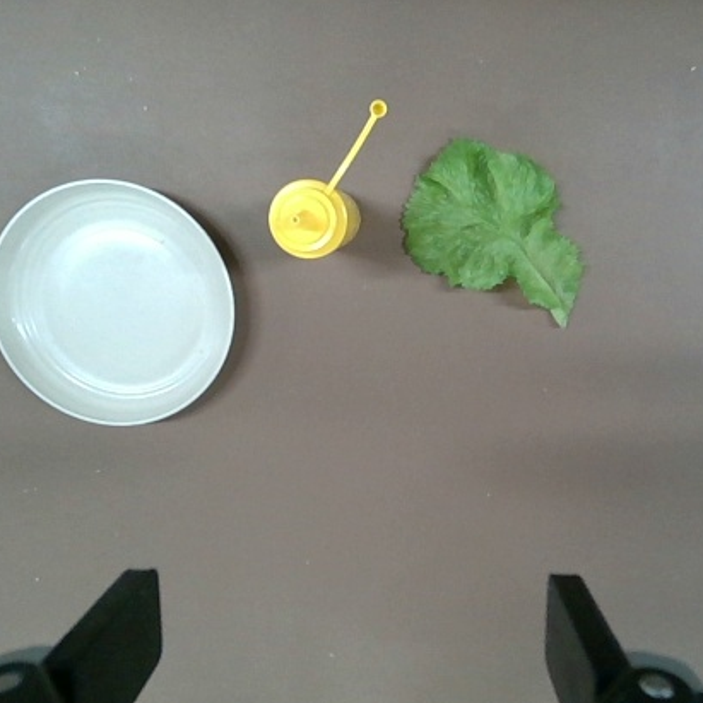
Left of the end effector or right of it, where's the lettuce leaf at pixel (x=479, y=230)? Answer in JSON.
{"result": "right"}

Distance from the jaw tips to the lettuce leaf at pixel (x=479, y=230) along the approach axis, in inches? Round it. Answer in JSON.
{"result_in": 15}

